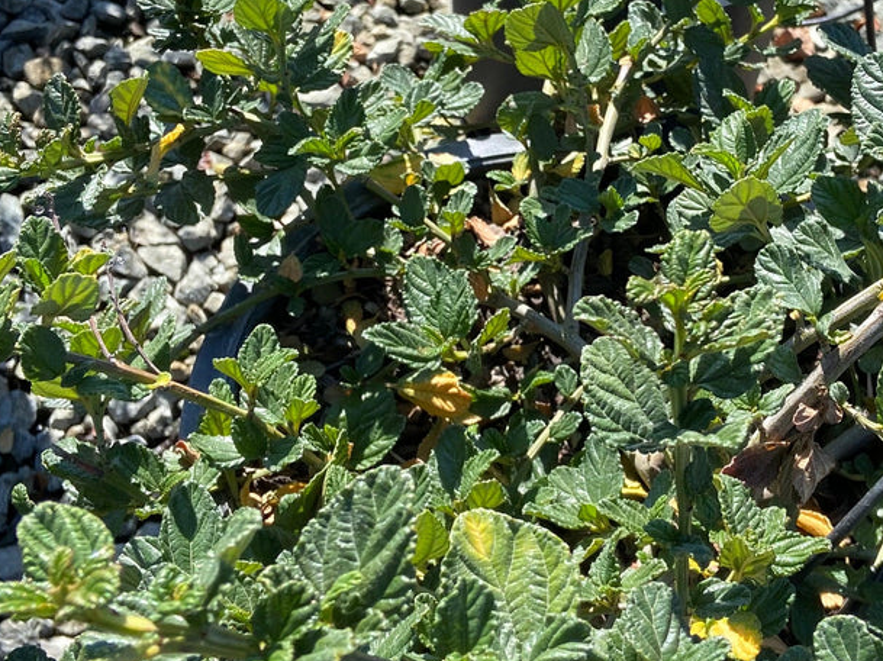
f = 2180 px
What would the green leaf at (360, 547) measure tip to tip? 0.066 meters
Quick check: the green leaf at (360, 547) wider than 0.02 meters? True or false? true
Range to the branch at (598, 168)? 1.233 meters
